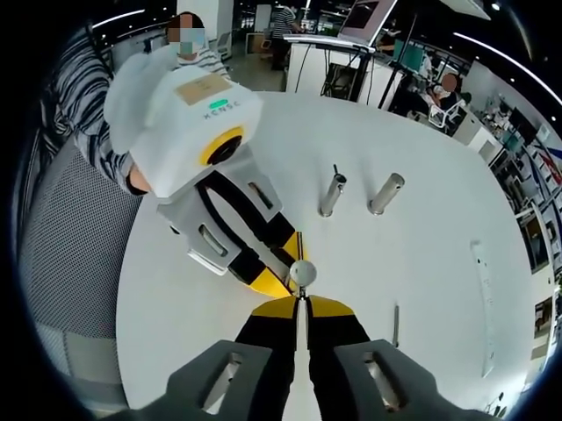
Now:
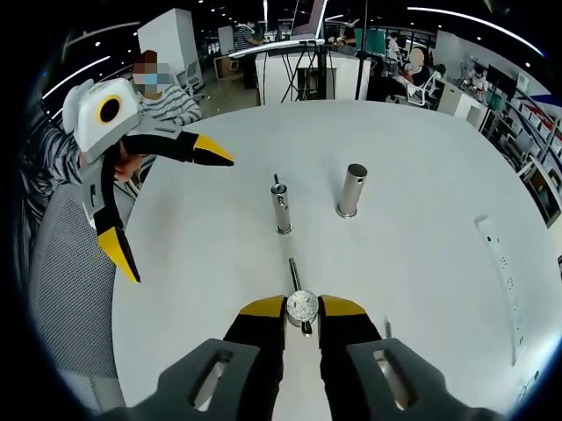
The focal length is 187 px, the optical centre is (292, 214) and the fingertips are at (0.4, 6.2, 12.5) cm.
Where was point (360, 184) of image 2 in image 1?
[397, 190]
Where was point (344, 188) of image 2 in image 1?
[382, 190]
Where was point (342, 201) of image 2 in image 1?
[374, 200]
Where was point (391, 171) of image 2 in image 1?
[413, 185]
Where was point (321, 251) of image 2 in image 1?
[352, 238]
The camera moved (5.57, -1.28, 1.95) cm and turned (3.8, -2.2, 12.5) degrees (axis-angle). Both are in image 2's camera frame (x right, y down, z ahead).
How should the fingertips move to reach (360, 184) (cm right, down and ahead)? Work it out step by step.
Same point in image 1: (397, 190)
Lens distortion: too large to triangulate
Depth ~ 17.2 cm
Right of the camera ~ 6.6 cm
Down from the camera ~ -3.0 cm
From the fingertips = (right, down, depth) - fingertips = (6.6, -3.0, 17.2) - (0.4, 6.2, 12.5) = (6.2, -9.2, 4.7) cm
Between the fingers? no
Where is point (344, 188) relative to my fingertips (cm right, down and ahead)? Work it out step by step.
Same point in image 1: (382, 190)
Lens distortion: too large to triangulate
Depth ~ 18.9 cm
Right of the camera ~ 5.4 cm
Down from the camera ~ -2.8 cm
From the fingertips = (right, down, depth) - fingertips = (5.4, -2.8, 18.9) - (0.4, 6.2, 12.5) = (5.0, -9.0, 6.4) cm
Between the fingers? no
